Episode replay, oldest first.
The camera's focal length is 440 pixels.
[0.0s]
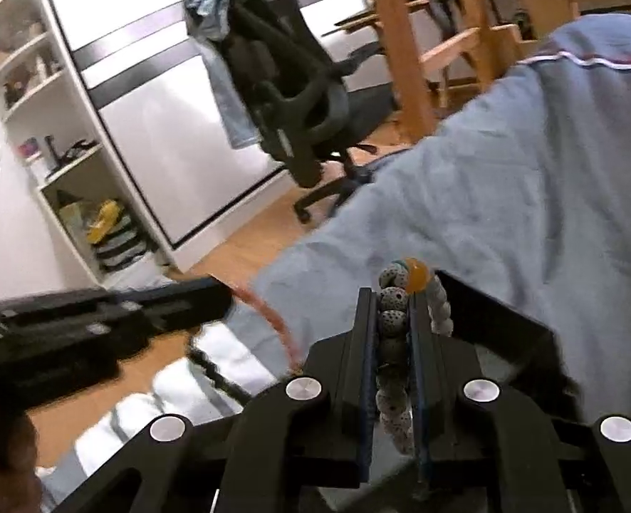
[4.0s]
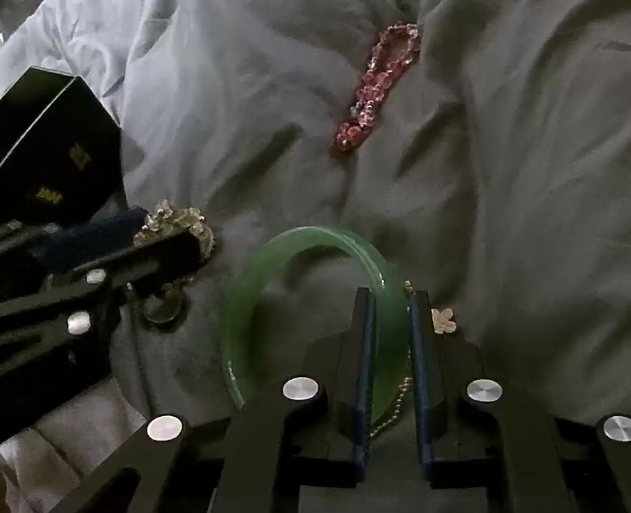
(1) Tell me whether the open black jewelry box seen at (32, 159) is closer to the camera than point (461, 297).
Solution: No
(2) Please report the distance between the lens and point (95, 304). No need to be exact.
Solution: 126 millimetres
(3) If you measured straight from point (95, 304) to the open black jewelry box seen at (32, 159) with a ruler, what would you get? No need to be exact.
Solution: 117 millimetres
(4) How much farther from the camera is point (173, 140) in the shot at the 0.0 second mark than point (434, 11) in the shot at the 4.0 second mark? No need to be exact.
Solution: 1807 millimetres
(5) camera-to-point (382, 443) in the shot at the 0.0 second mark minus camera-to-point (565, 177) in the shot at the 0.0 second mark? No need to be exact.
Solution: -122 millimetres
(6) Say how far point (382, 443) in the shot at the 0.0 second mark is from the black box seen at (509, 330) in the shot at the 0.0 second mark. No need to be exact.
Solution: 106 millimetres
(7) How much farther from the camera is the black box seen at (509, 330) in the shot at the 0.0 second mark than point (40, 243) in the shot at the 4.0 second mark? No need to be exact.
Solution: 98 millimetres
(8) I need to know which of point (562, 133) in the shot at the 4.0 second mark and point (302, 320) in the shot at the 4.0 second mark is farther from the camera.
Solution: Point (302, 320) in the shot at the 4.0 second mark
